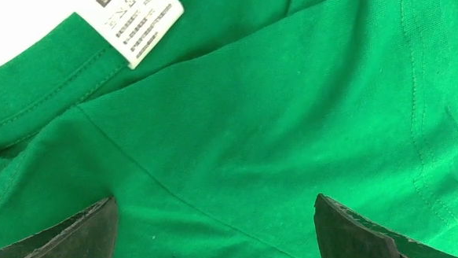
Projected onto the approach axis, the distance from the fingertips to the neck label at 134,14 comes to 4.1 cm.
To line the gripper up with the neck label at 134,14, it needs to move 2.9 cm left.
